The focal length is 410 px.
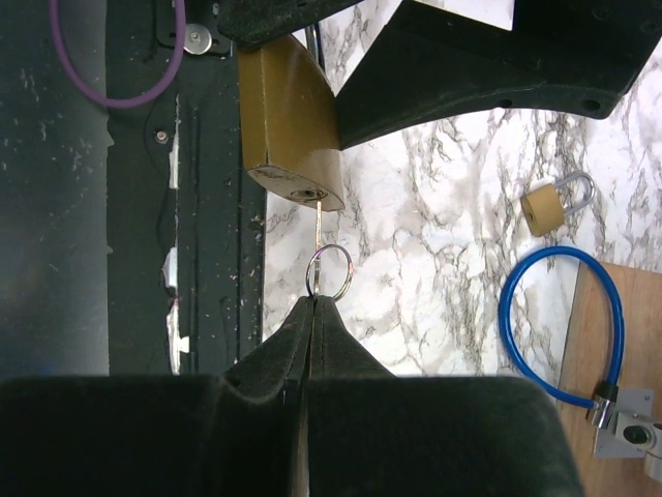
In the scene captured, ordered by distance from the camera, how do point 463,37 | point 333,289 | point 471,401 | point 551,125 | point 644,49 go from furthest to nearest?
point 551,125 > point 333,289 > point 463,37 > point 644,49 > point 471,401

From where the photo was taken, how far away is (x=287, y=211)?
0.432 m

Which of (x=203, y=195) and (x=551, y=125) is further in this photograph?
(x=551, y=125)

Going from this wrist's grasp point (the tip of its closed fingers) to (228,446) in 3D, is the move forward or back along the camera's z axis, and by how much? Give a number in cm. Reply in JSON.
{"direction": "back", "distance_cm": 11.1}

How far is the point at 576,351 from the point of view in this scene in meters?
0.544

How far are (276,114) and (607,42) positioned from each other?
0.117 metres

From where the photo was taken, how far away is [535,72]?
15.2 cm

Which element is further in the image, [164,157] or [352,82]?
[164,157]

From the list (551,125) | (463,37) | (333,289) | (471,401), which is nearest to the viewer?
(471,401)

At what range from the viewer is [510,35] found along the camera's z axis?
0.158 meters

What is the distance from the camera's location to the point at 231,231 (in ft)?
1.374

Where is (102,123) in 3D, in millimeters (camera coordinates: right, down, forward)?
(-216, -119, 377)

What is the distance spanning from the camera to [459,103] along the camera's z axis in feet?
0.535

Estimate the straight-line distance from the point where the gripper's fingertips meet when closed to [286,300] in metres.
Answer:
0.292

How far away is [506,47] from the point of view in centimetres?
15.7

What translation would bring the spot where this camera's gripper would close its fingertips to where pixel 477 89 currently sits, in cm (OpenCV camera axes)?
(6.2, -8.2, 0.8)

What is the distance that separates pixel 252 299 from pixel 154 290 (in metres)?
0.097

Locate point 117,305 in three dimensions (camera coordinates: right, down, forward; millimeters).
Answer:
(-208, 53, 388)

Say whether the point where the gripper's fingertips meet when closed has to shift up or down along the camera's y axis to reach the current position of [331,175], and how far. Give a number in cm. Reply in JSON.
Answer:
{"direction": "up", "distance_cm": 4.8}

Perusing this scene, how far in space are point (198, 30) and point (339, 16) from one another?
0.152 m

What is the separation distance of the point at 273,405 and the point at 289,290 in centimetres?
39.6

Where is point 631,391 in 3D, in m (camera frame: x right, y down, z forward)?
(0.422, 0.200, 0.569)

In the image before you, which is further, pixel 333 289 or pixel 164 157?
pixel 333 289

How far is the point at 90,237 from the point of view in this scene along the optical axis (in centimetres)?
37.8

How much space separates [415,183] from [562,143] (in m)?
0.226

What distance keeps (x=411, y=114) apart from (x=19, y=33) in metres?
0.385

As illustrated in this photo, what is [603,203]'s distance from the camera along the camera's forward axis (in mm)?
561
